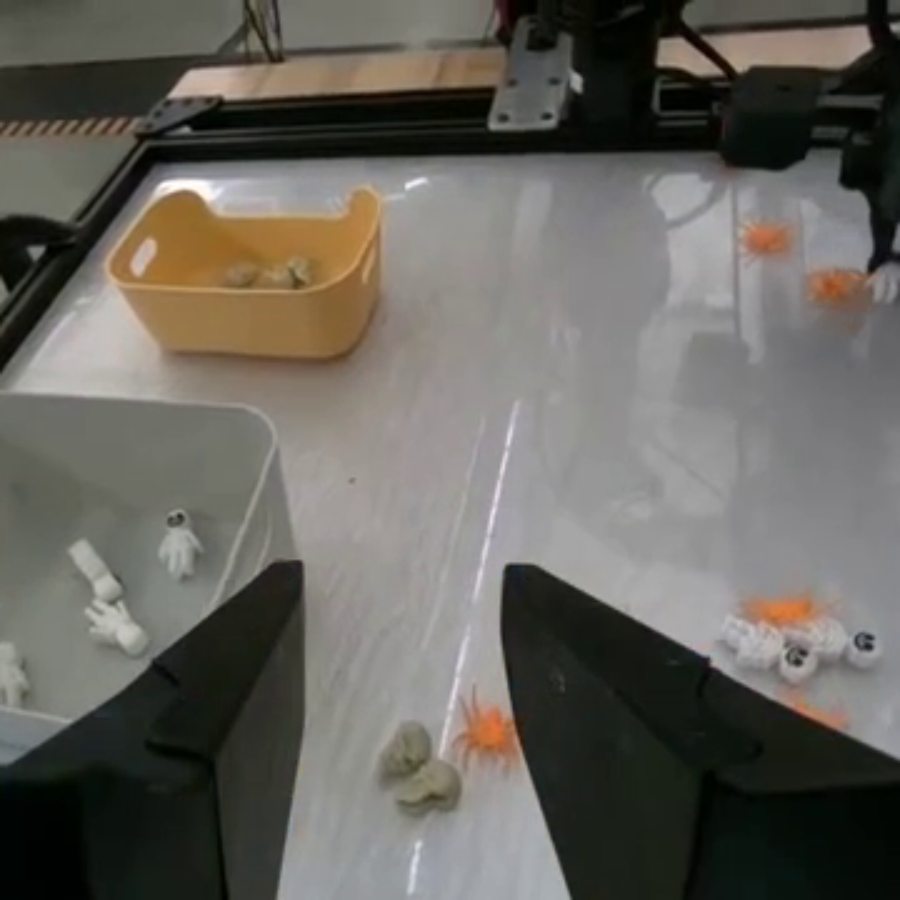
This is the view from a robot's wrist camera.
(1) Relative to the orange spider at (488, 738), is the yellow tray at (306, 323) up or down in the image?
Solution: up
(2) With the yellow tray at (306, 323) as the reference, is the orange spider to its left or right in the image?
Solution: right
